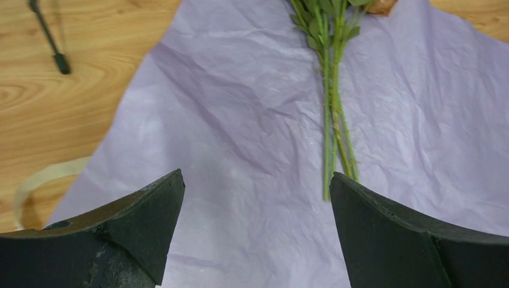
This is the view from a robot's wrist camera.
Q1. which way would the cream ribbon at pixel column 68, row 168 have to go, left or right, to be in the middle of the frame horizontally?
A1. Right

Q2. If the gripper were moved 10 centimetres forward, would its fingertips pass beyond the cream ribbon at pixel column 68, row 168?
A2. Yes

